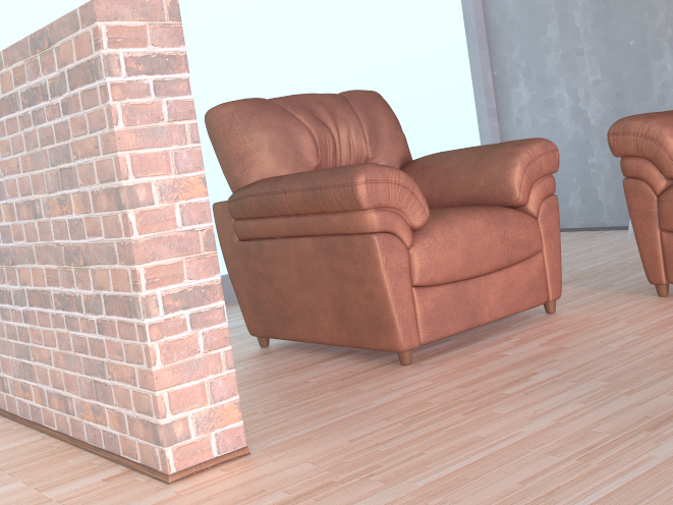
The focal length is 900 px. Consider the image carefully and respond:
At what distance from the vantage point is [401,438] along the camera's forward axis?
81.6 inches

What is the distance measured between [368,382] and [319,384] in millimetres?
157

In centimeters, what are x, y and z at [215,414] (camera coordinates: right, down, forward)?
(-27, 37, 209)

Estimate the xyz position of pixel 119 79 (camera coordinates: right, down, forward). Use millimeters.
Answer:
(-465, -371, 1948)

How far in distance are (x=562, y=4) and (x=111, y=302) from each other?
404 centimetres

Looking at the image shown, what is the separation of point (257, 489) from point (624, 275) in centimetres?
232

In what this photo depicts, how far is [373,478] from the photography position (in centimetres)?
185

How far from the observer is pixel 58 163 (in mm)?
2220

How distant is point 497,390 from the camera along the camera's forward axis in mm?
2333

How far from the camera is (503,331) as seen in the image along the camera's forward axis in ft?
9.90

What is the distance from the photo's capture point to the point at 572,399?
215 centimetres

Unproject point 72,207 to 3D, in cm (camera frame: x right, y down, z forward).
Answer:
(-63, -11, 220)

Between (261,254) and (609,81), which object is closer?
(261,254)

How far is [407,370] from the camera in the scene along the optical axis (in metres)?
2.70

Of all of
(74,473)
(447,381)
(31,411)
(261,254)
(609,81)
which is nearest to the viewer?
(74,473)

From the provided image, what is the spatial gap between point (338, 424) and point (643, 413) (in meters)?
0.73

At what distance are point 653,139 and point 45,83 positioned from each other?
1978 millimetres

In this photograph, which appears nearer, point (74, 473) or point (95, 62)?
point (95, 62)

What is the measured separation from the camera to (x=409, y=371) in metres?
2.68

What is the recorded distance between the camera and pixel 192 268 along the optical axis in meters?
2.05

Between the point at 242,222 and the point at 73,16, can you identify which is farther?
the point at 242,222

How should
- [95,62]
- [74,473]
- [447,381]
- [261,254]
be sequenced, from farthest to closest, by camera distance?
1. [261,254]
2. [447,381]
3. [74,473]
4. [95,62]

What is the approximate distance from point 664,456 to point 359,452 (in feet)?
2.14
